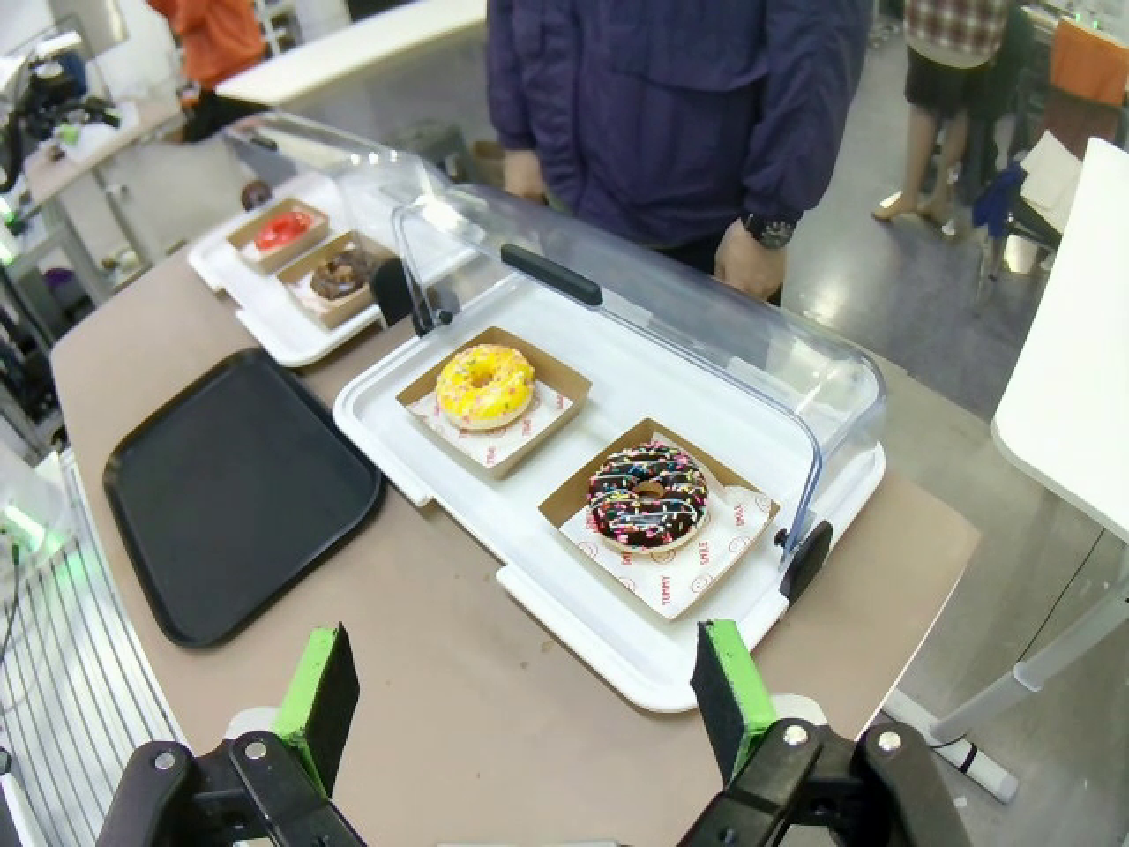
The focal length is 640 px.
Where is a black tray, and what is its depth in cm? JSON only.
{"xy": [231, 493], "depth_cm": 58.7}
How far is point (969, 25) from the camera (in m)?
1.44
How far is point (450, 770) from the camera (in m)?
0.40
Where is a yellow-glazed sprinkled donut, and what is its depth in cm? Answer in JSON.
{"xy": [485, 387], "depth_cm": 58.3}
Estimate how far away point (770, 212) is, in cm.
69.1
